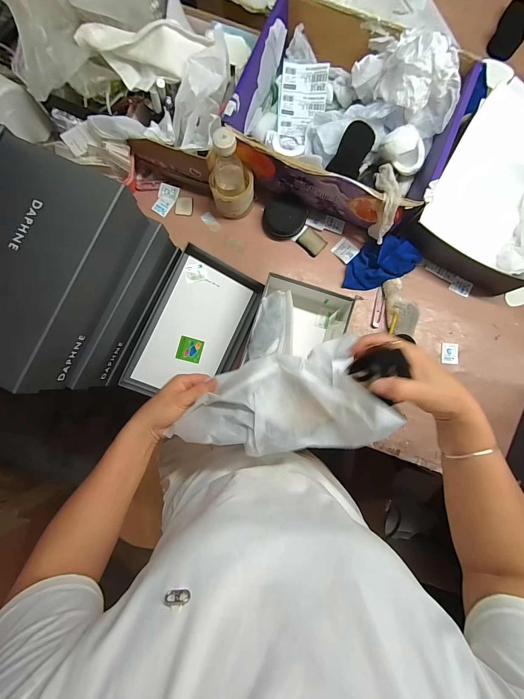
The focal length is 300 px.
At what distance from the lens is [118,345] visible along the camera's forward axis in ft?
1.758

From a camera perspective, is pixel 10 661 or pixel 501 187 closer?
pixel 10 661

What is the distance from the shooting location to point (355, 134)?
1.936 ft

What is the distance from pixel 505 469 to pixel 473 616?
0.146 m

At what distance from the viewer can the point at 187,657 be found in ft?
0.614

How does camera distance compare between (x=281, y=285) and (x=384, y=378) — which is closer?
(x=384, y=378)

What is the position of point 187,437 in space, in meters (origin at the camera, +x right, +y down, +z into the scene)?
(-0.102, 0.120, 0.408)

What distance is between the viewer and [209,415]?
15.48 inches

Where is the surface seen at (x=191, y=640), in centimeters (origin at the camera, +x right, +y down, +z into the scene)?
(-4.6, 19.0, 19.6)

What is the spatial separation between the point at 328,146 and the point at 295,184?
0.104 metres

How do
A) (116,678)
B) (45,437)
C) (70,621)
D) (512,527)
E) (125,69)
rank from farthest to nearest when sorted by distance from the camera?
(45,437) > (125,69) > (512,527) > (70,621) > (116,678)

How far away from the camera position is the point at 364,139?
589mm

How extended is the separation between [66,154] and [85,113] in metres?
0.088

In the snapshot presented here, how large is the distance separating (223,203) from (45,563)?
0.628 m

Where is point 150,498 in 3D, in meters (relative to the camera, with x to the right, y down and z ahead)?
(-0.266, 0.356, 0.716)

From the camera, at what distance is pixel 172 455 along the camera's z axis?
592mm

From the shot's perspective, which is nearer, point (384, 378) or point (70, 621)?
point (70, 621)

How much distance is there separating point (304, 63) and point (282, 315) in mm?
561

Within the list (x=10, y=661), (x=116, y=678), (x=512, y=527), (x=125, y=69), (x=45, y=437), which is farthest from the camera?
(x=45, y=437)

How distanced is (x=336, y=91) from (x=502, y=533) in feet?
2.737

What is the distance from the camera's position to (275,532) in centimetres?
28.3

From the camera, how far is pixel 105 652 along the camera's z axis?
0.629ft

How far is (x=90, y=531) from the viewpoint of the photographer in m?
0.351
